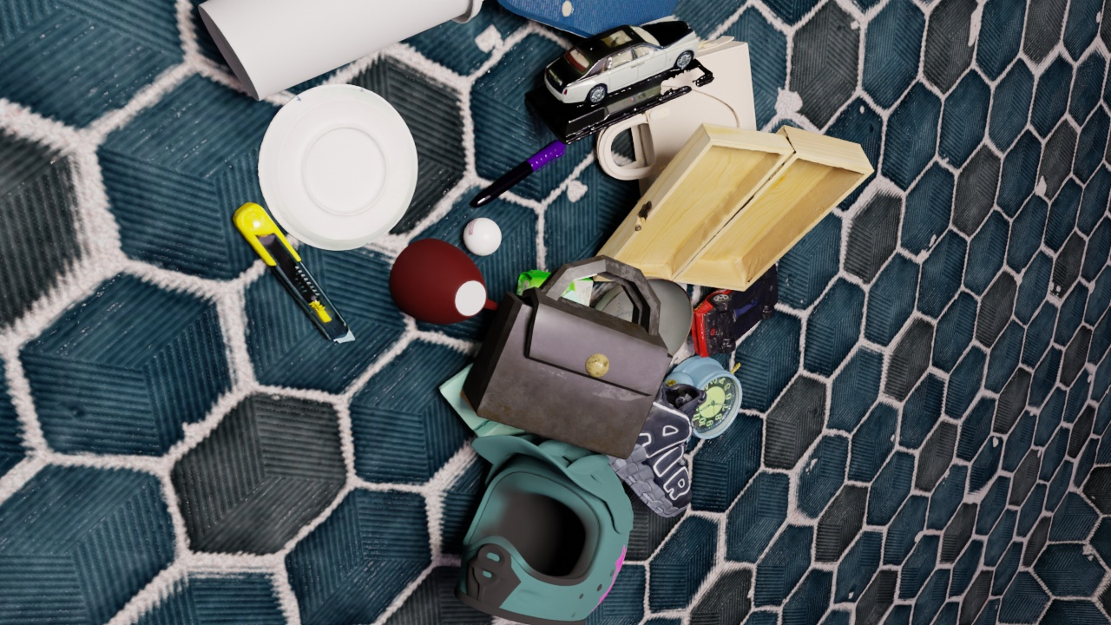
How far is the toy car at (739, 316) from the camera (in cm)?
113.5
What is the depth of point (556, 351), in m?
0.792
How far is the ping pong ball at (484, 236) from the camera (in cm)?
84.8
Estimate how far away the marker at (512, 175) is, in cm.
87.2
